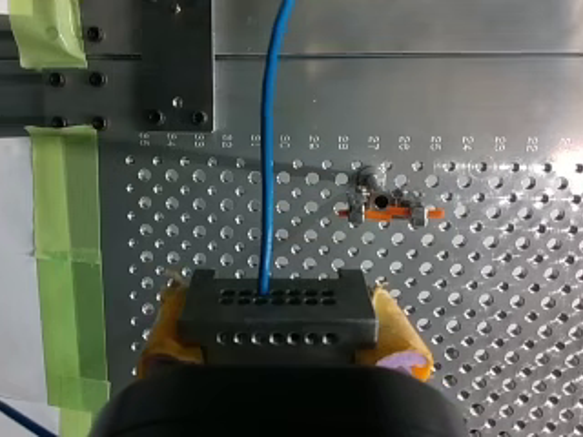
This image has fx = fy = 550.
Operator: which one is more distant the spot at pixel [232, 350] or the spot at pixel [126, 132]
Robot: the spot at pixel [126, 132]
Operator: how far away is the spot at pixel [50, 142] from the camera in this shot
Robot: 389 millimeters
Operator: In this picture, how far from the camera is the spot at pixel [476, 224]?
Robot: 377 millimeters
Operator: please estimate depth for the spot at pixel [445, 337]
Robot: 386 millimeters
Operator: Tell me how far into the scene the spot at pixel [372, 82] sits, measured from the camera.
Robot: 365 millimeters
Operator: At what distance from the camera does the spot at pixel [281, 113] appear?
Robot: 373 millimeters
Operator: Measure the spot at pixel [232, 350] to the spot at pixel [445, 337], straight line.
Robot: 301 millimeters
